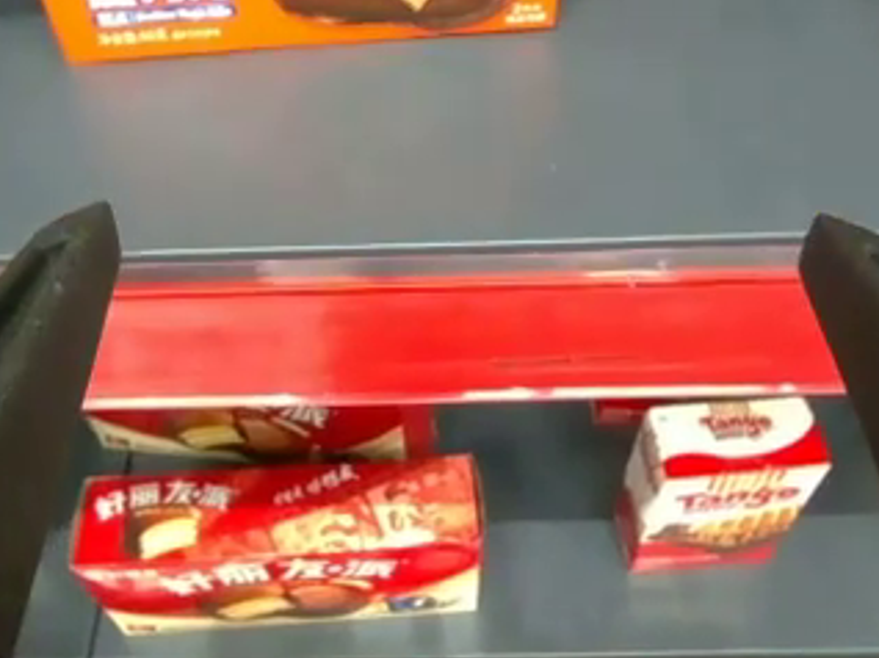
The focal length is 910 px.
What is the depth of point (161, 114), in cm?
30.5
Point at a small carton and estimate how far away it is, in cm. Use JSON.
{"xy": [299, 432], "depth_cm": 62.5}
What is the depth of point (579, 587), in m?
0.617
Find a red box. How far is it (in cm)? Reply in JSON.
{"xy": [341, 540], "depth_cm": 52.6}
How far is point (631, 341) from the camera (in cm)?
26.8
